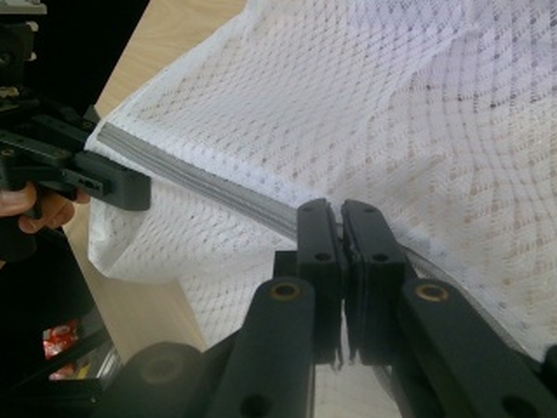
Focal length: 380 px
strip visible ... YES
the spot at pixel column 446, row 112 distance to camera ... 5.8 in
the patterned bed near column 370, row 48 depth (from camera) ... can't see any patterned bed
